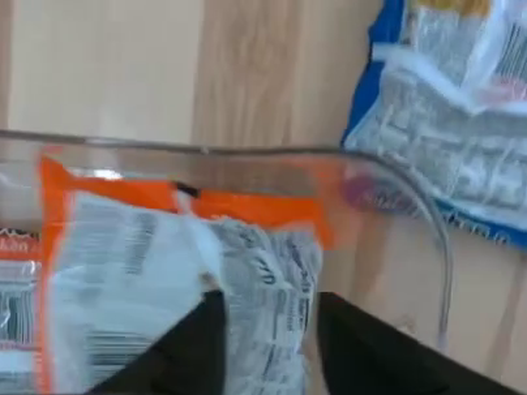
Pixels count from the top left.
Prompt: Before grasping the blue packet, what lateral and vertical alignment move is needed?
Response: Right 0.103 m; up 0.049 m.

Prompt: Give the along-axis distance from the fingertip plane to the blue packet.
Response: 0.090 m.

